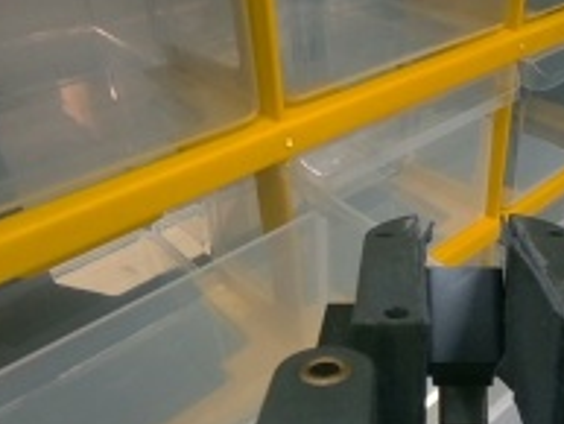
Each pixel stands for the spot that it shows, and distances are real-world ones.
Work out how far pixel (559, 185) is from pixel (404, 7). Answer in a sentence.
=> A string stretched from pixel (559, 185) to pixel (404, 7) would measure 17.0 centimeters.
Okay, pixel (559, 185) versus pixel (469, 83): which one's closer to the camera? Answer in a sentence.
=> Between pixel (469, 83) and pixel (559, 185), the nearer to the camera turns out to be pixel (469, 83).
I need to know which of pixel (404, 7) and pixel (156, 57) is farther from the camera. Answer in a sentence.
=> Given pixel (404, 7) and pixel (156, 57), the farther one from the lens is pixel (404, 7).
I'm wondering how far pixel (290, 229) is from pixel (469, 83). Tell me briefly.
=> Straight-line distance, pixel (469, 83) to pixel (290, 229): 10.7 centimeters.
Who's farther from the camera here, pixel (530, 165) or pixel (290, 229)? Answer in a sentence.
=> Of the two, pixel (530, 165) and pixel (290, 229), the farther is pixel (530, 165).
